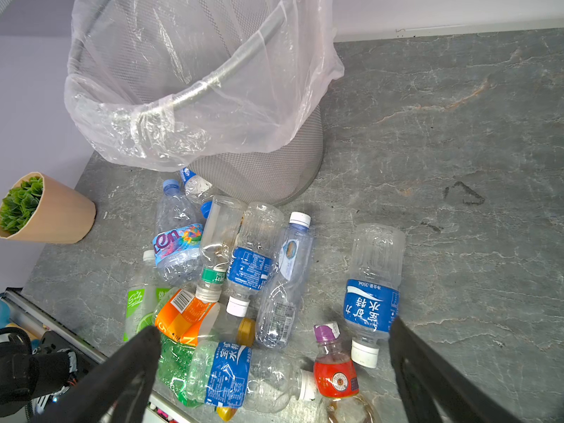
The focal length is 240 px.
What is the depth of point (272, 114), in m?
0.20
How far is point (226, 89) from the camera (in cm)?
17.5
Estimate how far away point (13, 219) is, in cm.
48.7
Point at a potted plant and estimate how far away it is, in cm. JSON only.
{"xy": [43, 212], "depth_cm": 47.3}
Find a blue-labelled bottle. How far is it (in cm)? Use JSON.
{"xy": [373, 295], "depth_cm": 28.6}
